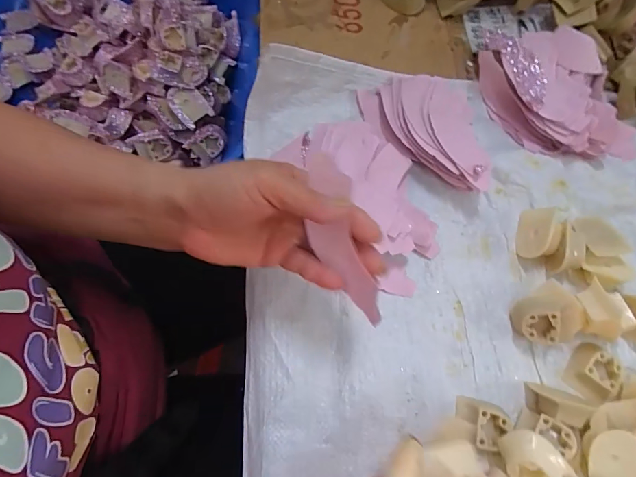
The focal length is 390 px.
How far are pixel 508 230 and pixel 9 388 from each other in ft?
1.318

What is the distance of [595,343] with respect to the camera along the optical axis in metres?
0.352

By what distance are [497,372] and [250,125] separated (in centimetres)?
32.7

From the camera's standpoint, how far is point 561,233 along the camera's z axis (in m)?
0.360

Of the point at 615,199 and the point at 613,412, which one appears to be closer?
the point at 613,412

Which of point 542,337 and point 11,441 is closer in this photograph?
point 11,441

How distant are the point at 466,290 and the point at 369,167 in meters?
0.149

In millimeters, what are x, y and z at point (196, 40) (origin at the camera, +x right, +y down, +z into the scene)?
(-173, -284, 576)

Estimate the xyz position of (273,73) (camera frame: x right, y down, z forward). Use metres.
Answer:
(-0.041, -0.154, 0.371)

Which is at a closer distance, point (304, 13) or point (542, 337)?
point (542, 337)

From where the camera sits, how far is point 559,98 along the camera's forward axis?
1.270 feet

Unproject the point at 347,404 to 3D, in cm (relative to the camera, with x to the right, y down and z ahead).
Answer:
(2.6, 13.9, 33.0)

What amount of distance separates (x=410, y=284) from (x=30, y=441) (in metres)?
0.288

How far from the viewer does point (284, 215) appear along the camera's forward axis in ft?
0.930

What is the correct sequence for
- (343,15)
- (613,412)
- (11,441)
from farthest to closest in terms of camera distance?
(343,15)
(613,412)
(11,441)

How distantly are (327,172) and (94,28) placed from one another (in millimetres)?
590

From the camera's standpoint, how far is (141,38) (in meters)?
0.605

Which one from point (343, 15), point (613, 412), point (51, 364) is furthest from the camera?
point (343, 15)

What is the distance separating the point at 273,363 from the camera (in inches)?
13.26

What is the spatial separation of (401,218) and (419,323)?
0.098 metres

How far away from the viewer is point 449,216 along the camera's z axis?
391 mm

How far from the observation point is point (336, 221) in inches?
10.30

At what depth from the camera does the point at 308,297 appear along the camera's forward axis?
0.356 m
